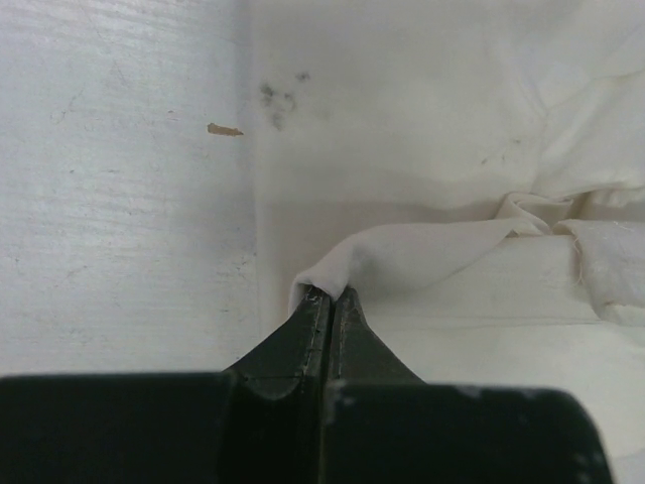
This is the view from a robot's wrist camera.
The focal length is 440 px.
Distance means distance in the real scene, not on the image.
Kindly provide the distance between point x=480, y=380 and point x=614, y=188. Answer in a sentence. The distance from point x=480, y=380 to point x=614, y=188 is 4.5 in.
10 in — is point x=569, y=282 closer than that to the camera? Yes.
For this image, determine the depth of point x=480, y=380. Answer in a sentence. Point x=480, y=380 lies at roughly 8.8 in from the camera.
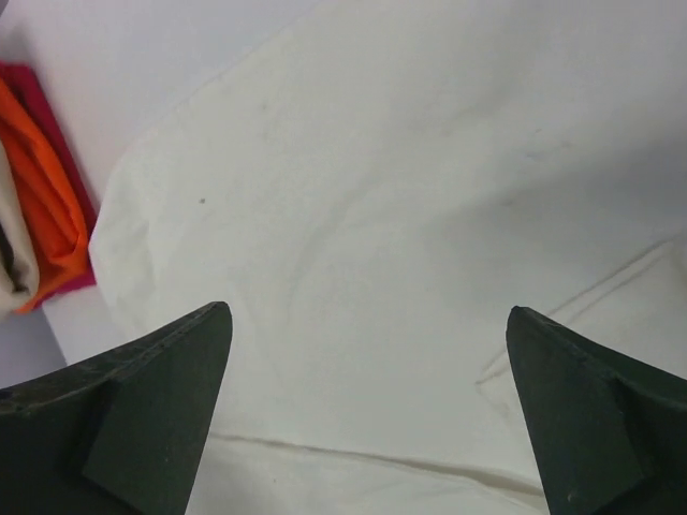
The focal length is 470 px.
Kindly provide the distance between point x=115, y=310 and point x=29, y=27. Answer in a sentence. The distance from point x=115, y=310 to point x=29, y=27 is 10.2 in.
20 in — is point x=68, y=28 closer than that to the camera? Yes.
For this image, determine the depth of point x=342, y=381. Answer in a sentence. Point x=342, y=381 lies at roughly 11.6 in from the camera.
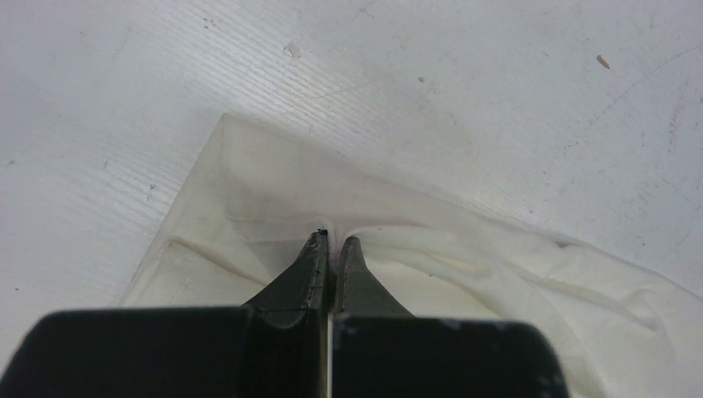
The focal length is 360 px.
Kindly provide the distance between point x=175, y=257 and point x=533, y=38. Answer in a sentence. The distance from point x=175, y=257 to point x=533, y=38 is 9.4 in.
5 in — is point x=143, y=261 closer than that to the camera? No.
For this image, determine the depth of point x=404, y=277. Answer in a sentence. Point x=404, y=277 lies at roughly 8.8 in from the camera.
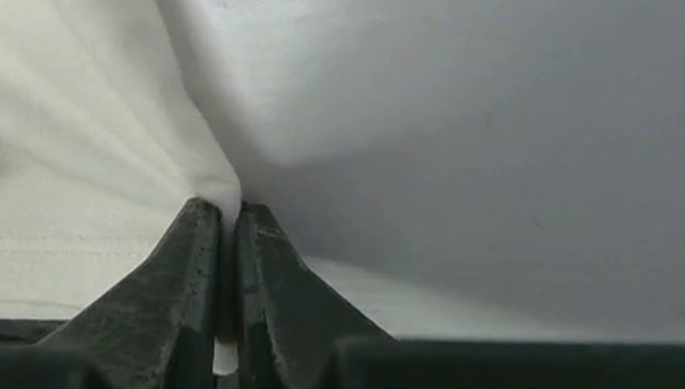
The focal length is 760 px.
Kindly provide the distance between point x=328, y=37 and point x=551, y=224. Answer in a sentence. The distance from point x=328, y=37 to point x=551, y=224 is 1.9 in.
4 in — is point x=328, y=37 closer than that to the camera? No.
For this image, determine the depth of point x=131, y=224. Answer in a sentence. Point x=131, y=224 lies at roughly 6.1 in from the camera.
